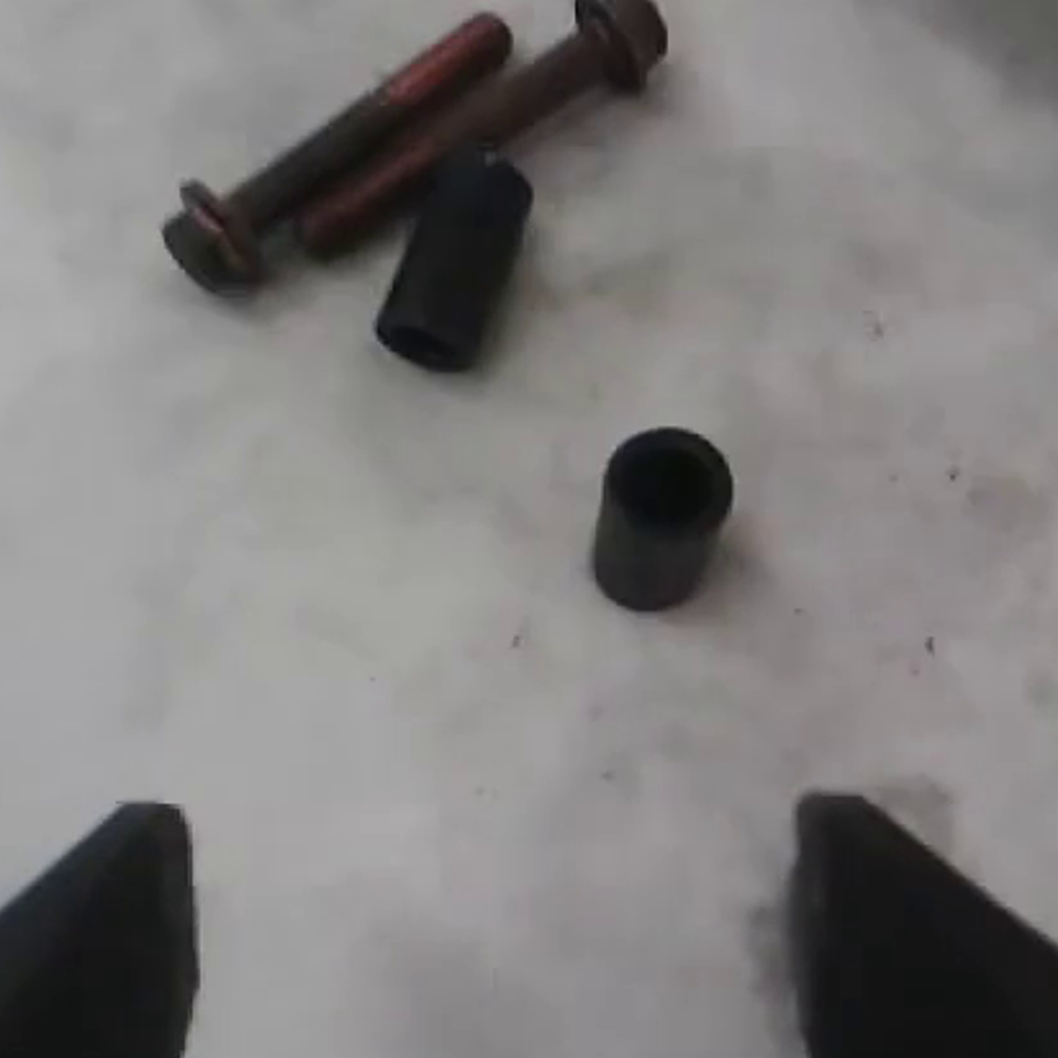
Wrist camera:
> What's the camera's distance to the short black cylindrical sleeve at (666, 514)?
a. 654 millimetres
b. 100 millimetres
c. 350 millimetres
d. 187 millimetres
d
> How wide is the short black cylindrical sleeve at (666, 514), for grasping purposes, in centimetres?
1.7 centimetres
